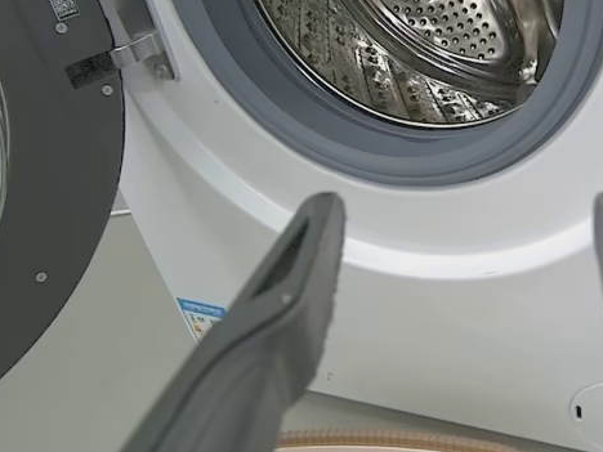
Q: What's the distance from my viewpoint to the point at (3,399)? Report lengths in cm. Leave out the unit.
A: 95.0
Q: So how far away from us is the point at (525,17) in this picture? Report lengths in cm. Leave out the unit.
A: 75.3
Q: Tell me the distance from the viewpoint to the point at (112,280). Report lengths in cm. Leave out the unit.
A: 112.6
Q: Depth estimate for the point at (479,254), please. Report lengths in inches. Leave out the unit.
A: 20.2
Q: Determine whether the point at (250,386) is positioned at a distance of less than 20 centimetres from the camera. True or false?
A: true
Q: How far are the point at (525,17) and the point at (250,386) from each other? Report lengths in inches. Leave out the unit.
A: 30.6
